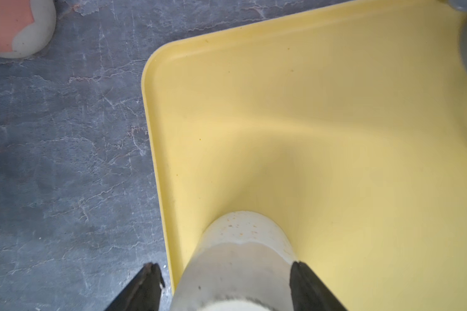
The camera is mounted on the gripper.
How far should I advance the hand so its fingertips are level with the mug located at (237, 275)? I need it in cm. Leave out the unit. 0.8
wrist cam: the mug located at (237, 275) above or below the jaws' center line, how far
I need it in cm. down 1.3
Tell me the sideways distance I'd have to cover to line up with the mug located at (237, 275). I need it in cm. right 0.7
